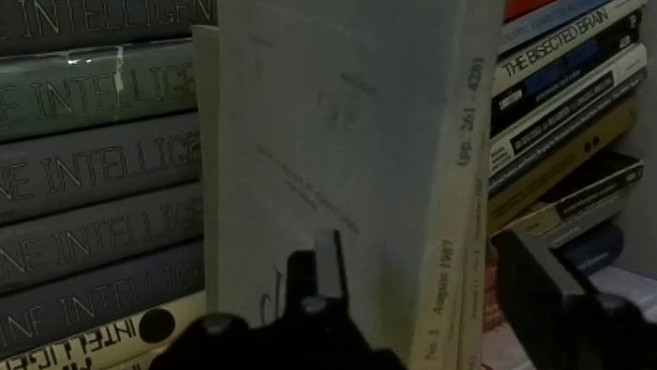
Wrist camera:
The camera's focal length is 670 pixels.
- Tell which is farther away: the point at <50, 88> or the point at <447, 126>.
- The point at <50, 88>
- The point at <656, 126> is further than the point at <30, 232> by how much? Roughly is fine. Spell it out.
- Two hundred eighty-one millimetres
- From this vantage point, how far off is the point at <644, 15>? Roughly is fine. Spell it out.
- Six hundred twenty-seven millimetres
